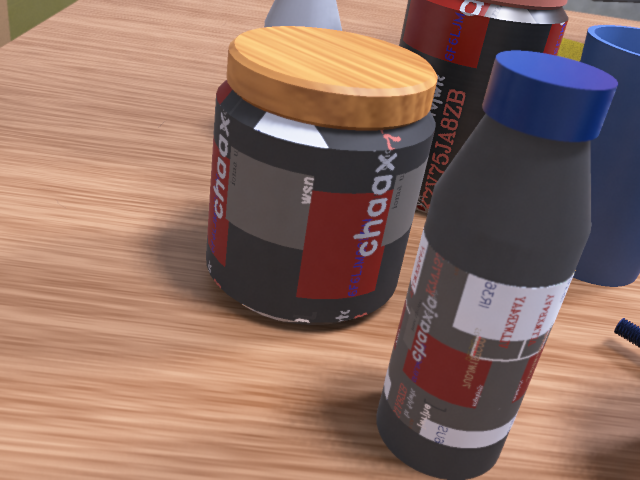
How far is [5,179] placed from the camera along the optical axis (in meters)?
0.335

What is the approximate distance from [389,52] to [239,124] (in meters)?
0.071

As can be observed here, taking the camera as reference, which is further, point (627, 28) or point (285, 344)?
point (627, 28)

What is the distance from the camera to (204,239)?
0.313 m

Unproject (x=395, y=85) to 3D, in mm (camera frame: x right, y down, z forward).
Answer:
(26, -53, 226)

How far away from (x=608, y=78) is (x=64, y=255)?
22.3 centimetres

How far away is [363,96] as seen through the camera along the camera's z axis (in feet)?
0.715

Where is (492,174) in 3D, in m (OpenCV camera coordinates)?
(0.043, -0.016, 0.167)

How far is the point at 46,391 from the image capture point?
219 millimetres

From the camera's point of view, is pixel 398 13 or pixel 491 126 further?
pixel 398 13

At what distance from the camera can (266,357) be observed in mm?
249

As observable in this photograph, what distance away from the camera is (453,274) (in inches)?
7.03

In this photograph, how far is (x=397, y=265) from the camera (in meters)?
0.273

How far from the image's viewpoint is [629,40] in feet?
1.064

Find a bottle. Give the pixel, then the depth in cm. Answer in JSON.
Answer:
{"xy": [494, 265], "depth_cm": 17.1}

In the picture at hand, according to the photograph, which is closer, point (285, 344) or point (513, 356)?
point (513, 356)

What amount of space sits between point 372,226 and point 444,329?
6.7cm

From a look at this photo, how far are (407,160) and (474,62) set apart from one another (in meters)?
0.107
